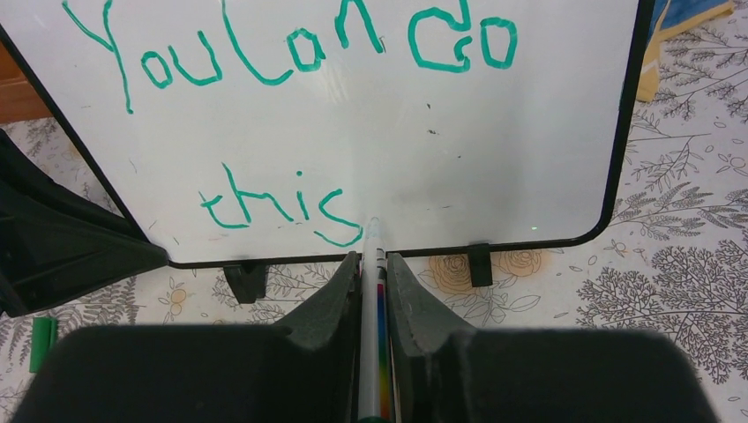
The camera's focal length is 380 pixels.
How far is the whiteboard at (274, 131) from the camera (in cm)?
20.2
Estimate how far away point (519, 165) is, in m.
0.195
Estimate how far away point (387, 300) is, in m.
0.117
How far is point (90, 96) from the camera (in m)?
0.201
